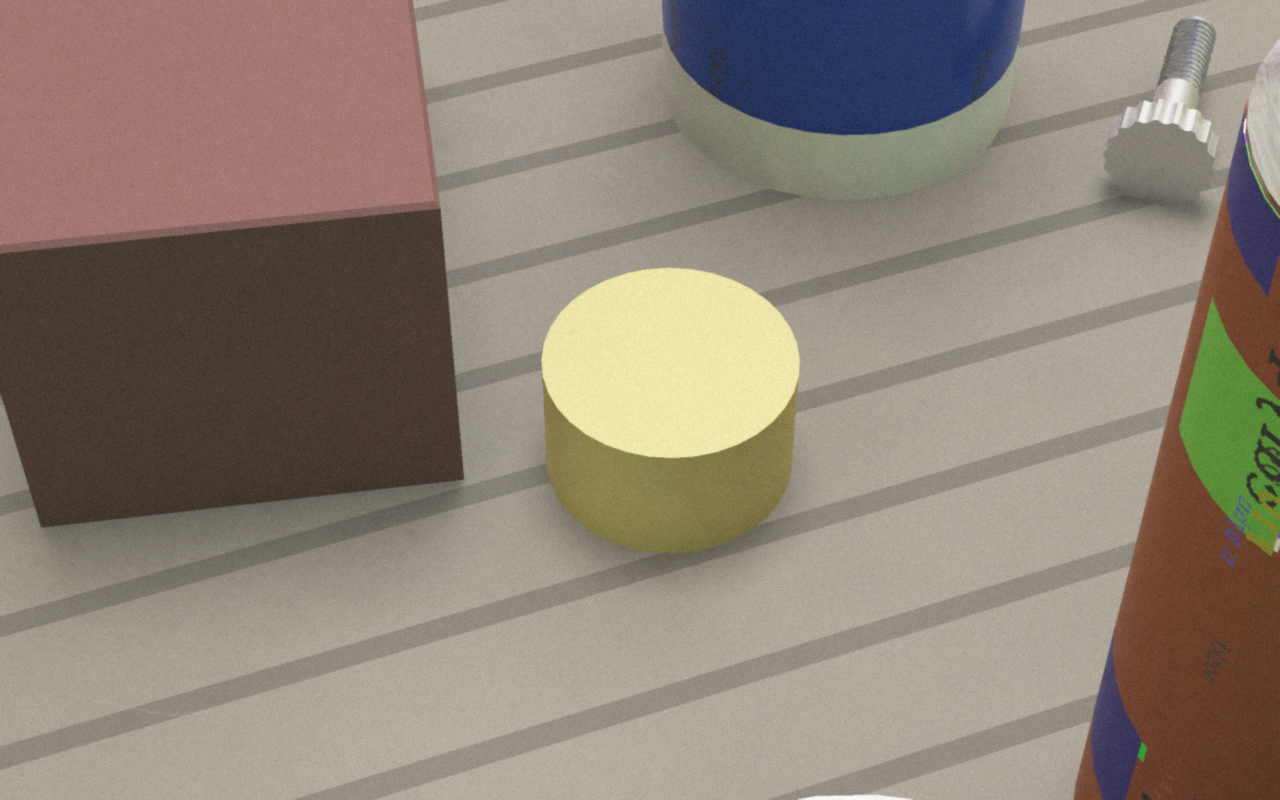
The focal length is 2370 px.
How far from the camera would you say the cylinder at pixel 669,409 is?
It's roughly 350 millimetres from the lens.

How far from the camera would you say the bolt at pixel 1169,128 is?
It's roughly 398 millimetres from the lens.

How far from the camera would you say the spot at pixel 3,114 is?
It's roughly 337 millimetres from the lens.

